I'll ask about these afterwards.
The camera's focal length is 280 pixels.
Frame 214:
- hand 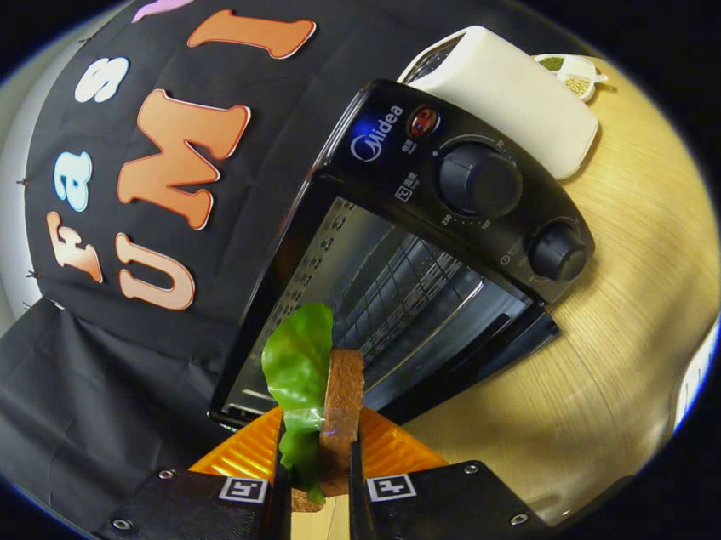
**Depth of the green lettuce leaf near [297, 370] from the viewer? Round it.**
11 cm

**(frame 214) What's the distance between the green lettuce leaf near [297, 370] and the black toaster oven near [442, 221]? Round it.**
10 cm

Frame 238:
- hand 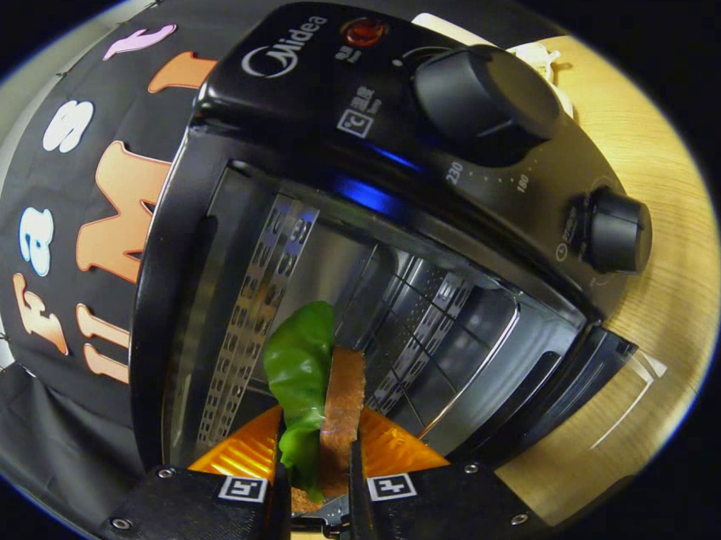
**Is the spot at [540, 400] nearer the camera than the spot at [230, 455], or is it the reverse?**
the spot at [230, 455]

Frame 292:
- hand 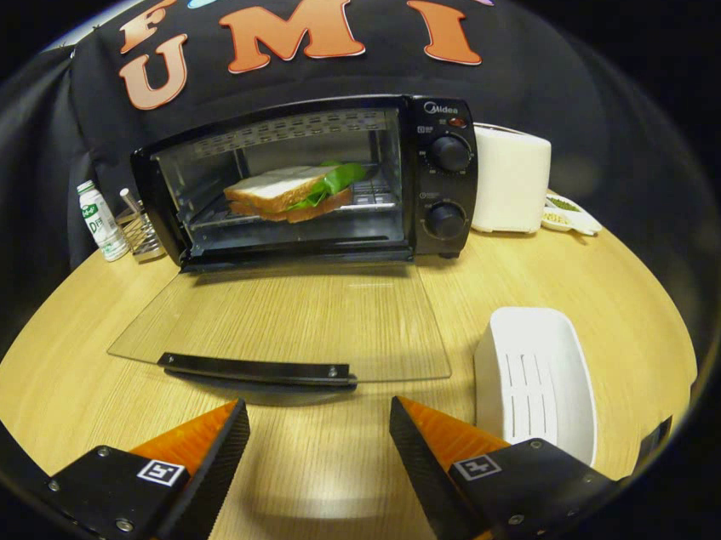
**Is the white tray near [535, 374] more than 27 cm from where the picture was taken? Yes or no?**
no

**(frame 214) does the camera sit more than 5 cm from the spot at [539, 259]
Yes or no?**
yes

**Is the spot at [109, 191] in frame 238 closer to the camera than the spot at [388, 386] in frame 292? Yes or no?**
no

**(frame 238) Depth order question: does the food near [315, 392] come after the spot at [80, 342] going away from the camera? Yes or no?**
no

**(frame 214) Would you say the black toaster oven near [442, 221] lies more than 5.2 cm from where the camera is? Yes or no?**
yes

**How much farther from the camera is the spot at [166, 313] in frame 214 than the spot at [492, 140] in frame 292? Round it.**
48 cm

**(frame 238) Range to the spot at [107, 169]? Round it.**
38 cm

